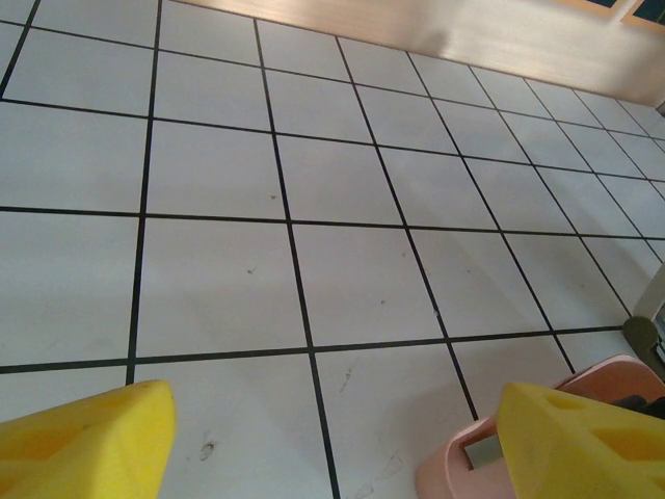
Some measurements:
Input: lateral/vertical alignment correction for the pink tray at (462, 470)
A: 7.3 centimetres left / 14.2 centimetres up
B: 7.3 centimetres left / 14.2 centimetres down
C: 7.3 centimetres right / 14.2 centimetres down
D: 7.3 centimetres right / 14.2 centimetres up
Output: C
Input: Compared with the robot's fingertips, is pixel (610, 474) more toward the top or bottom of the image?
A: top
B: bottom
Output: B
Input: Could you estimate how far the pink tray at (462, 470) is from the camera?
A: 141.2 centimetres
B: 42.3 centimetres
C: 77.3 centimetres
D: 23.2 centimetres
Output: D
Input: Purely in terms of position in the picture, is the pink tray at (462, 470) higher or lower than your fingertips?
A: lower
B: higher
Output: A
